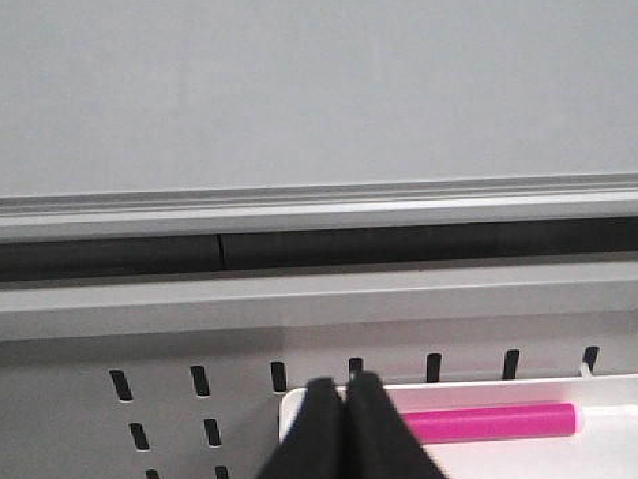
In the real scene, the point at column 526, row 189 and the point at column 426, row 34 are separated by 3.2 in, point to point.
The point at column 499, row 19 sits 9.4 in from the camera.
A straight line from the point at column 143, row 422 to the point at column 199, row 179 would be 6.7 in long.
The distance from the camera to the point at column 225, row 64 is 9.7 in.
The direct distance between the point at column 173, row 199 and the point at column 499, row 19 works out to 5.7 in.
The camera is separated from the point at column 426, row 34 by 9.5 in.
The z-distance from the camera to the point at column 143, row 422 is 14.9 in.
